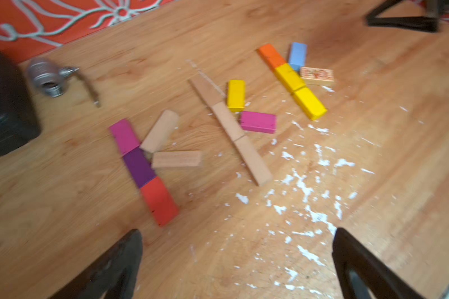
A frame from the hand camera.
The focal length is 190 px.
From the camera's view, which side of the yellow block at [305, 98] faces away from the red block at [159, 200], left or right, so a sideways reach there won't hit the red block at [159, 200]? right
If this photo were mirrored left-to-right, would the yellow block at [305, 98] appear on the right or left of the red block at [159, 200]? left
